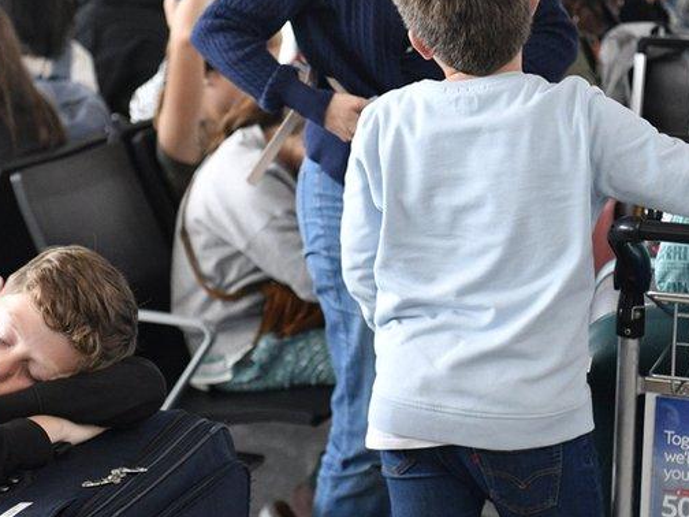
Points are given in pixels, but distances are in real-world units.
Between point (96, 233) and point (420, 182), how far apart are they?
1525 mm

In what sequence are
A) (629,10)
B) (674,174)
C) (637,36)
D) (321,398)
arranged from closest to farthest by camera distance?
(674,174) → (321,398) → (637,36) → (629,10)

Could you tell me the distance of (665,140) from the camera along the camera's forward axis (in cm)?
226

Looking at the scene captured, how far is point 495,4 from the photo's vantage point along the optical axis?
228 cm

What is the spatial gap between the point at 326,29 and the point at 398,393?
2.85 feet

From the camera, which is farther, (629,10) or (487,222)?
(629,10)

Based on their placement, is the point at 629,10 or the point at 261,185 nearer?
the point at 261,185

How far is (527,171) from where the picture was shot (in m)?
2.26

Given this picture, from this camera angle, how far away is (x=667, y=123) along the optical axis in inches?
172

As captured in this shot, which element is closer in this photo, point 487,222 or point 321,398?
point 487,222

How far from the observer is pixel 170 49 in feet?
13.1

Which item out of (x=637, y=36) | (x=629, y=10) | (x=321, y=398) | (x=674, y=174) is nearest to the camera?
(x=674, y=174)

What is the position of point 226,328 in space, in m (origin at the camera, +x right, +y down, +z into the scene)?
(-0.26, 0.16, 3.66)

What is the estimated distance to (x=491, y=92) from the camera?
229cm

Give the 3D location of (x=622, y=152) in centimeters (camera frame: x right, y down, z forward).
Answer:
(38, -14, 225)

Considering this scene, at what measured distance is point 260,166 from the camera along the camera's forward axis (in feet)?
10.8

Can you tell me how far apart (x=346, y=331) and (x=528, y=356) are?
706 millimetres

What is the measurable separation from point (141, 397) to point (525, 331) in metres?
0.56

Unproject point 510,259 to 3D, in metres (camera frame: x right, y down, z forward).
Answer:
(0.23, 0.00, 2.28)

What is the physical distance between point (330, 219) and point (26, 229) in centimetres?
105

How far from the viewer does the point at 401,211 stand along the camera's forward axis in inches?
92.7

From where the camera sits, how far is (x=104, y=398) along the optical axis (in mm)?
2344

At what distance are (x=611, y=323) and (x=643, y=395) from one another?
12.1 inches
